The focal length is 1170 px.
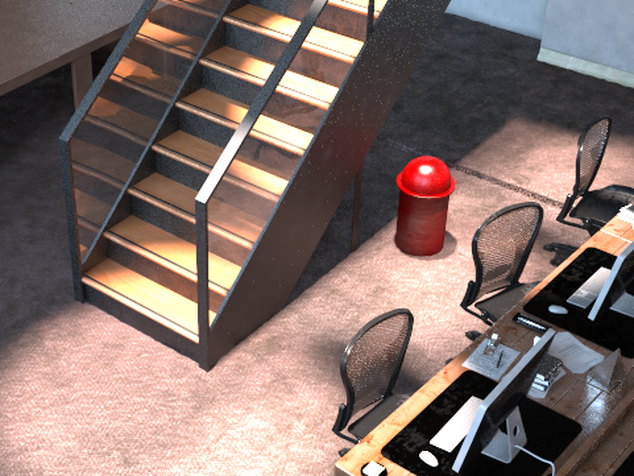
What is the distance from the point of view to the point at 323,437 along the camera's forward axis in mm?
6978

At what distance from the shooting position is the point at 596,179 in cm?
953

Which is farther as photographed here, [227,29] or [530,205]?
[227,29]

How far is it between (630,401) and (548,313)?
86 centimetres

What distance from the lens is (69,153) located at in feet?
23.8

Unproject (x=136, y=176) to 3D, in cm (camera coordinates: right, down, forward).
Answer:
(-124, -43, 795)

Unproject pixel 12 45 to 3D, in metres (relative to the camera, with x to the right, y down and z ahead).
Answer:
(-2.53, -1.61, 9.56)

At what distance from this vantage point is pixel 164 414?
706 centimetres

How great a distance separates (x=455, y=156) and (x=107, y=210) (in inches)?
127

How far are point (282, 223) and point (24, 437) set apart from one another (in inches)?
83.3

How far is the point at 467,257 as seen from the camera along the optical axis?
857cm

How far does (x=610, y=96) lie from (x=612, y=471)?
5525 mm

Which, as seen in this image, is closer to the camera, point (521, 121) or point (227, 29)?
point (227, 29)

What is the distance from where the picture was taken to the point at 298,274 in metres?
7.98

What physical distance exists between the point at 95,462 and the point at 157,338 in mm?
1161

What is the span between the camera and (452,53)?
1136 cm

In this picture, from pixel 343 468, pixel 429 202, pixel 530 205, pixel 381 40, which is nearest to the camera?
pixel 343 468

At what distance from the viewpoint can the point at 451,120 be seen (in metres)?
10.2

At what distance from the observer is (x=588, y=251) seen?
7394mm

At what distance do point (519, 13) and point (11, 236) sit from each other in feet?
18.6

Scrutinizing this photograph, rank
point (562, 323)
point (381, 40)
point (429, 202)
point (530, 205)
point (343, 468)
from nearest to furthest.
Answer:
point (343, 468) → point (562, 323) → point (530, 205) → point (381, 40) → point (429, 202)

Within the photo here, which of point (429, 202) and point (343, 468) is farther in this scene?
point (429, 202)

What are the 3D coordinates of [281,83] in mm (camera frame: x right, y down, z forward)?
(-214, -913, 6957)
